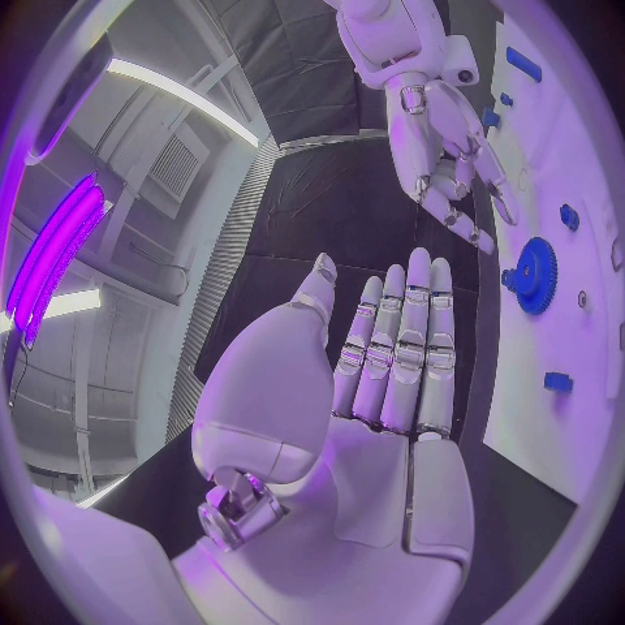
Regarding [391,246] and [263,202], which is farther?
[263,202]

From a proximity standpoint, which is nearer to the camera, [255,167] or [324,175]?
[324,175]

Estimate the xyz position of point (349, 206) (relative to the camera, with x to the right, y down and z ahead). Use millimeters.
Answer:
(176, -445, 815)

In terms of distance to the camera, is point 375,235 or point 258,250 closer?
point 375,235

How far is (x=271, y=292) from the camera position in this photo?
2.925 feet

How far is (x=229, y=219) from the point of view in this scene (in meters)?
1.28

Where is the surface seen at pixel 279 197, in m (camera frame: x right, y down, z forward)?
(-0.237, -0.634, 1.058)

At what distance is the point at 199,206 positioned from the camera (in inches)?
53.76

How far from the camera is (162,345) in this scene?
120.4cm

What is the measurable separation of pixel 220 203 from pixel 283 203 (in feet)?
2.65

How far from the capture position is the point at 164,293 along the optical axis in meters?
1.25

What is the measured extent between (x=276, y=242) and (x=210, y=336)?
2.102ft

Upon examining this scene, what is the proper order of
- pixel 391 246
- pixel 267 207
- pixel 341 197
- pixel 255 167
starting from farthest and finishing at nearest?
pixel 255 167, pixel 267 207, pixel 341 197, pixel 391 246

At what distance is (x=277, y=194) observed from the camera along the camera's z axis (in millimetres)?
1071

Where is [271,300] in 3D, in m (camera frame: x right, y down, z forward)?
(-0.222, -0.064, 0.880)

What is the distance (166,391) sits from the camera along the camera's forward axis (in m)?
1.11

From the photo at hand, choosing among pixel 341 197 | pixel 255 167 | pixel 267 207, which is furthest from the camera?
pixel 255 167

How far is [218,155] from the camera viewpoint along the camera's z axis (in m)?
1.46

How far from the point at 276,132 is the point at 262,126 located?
0.81 m

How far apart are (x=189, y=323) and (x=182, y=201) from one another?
99.8cm

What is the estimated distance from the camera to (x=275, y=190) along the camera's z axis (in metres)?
1.10

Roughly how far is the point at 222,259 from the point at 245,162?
37.19 inches

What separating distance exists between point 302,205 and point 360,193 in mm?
335
